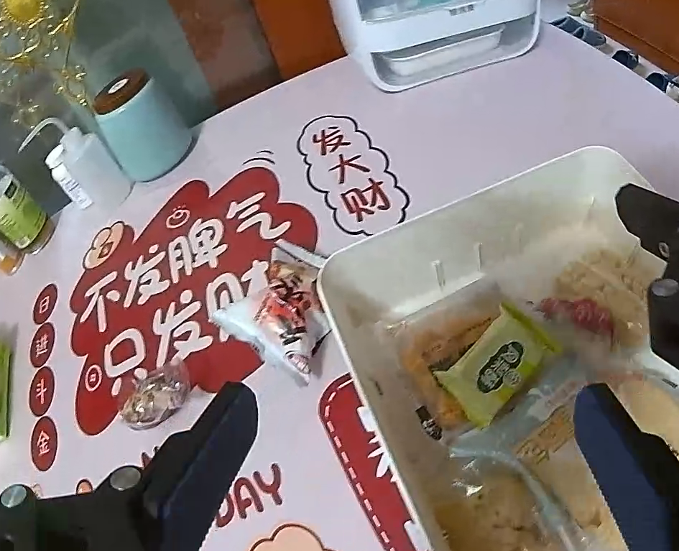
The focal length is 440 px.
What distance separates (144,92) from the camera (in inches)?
19.43

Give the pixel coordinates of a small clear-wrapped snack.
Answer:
(154, 394)

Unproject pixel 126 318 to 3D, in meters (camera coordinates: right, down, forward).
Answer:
(-0.236, 0.047, 0.446)

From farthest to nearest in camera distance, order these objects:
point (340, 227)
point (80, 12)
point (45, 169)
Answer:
point (45, 169) > point (80, 12) > point (340, 227)

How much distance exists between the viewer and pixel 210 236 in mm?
475

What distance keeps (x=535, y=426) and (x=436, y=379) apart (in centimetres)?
6.9

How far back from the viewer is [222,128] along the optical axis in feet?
1.959

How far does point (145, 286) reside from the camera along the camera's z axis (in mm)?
465

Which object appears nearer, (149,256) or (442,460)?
(442,460)

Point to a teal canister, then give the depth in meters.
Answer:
(140, 128), 0.513 meters

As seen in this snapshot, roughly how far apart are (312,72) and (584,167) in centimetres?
45.6

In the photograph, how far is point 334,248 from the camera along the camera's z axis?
0.415m

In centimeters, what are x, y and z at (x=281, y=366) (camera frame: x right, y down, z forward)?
(-4.6, 6.9, 33.4)

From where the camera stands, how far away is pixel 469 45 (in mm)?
486

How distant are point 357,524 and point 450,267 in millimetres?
207

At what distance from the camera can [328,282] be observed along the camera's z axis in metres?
0.295

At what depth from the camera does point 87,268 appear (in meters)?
0.521

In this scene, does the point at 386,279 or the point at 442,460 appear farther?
the point at 386,279

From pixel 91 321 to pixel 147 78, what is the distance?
0.309m

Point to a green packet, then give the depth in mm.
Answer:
[500,366], 246 mm

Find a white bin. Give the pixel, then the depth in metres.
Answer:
(471,207), 0.298 metres
